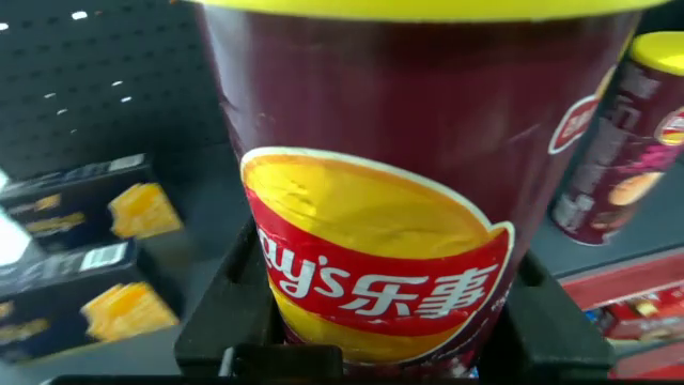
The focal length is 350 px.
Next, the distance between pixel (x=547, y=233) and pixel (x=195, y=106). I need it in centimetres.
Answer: 44.2
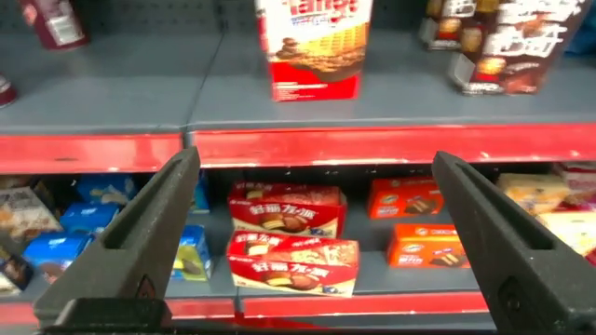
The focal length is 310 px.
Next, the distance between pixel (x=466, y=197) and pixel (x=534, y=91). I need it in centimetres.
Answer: 34.6
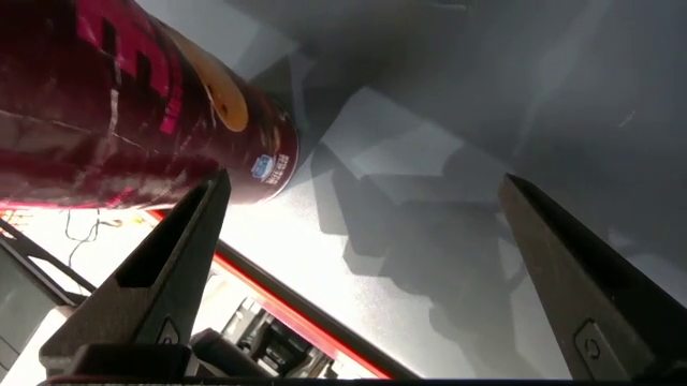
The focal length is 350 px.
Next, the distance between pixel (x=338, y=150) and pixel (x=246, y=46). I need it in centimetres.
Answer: 9.4
